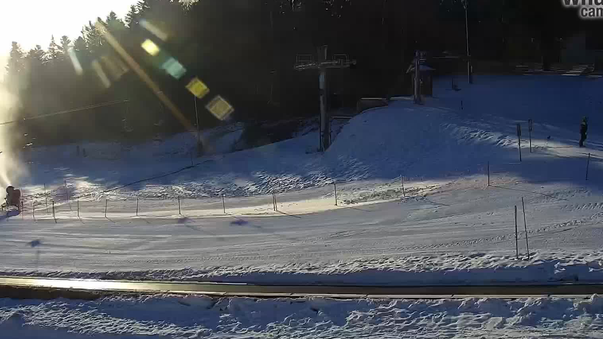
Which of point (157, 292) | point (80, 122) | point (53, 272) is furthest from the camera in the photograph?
point (80, 122)

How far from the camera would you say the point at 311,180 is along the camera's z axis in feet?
128

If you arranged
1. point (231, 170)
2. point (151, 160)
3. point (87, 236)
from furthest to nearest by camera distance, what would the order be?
point (151, 160), point (231, 170), point (87, 236)

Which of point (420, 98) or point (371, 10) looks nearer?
point (420, 98)

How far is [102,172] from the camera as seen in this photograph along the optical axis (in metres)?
54.7

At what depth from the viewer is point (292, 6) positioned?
73.8m

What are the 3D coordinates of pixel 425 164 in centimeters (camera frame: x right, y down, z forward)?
(733, -31, 3658)

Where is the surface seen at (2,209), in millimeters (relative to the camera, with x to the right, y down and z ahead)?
(-19762, 2612, 39972)

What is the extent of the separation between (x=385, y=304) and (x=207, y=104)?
2022 inches

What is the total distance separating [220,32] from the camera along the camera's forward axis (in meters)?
64.3

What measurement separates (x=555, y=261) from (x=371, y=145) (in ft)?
78.3

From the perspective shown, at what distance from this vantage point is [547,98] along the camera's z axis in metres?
49.4

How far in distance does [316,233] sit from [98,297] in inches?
357

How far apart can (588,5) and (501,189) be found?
86.4 feet

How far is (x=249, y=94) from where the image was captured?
6543 cm

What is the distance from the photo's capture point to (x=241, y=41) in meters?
63.1

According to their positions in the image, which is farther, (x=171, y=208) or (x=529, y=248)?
(x=171, y=208)

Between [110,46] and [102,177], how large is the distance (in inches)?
1151

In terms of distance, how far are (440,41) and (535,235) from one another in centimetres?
5109

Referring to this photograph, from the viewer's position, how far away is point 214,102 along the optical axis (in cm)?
6582

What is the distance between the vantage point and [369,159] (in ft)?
132

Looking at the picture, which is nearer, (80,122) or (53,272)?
(53,272)

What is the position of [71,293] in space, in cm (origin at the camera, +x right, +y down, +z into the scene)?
(-785, 424, 2063)
